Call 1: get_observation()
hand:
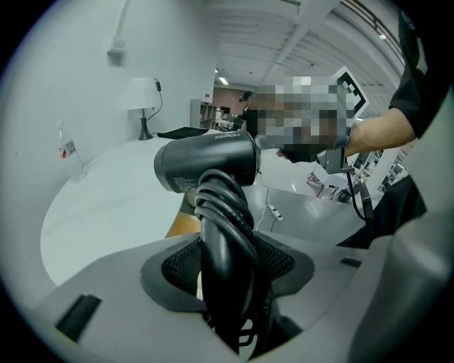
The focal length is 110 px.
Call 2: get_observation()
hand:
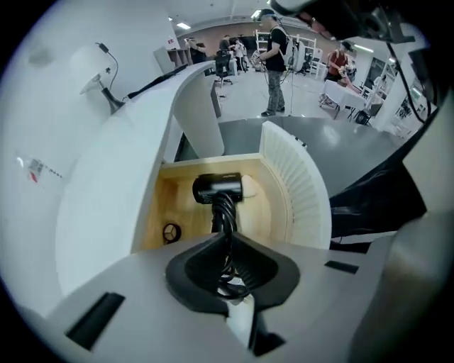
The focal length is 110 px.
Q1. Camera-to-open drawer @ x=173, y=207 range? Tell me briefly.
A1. Close to 292 mm.

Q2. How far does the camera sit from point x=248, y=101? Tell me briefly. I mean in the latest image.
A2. 1956 mm or so.

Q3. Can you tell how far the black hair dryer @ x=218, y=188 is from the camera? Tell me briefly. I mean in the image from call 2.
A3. Maybe 236 mm.

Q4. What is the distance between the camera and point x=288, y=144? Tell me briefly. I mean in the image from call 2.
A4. I'd estimate 137 mm.

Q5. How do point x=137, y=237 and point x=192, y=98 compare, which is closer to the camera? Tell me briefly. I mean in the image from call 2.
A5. Point x=137, y=237 is closer to the camera.

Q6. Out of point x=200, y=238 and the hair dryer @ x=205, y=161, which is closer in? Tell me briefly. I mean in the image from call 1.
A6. It's point x=200, y=238.

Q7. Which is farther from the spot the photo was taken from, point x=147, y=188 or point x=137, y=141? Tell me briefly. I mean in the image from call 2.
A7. The farther one is point x=137, y=141.

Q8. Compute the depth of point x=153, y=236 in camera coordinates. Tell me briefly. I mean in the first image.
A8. Roughly 166 mm from the viewpoint.

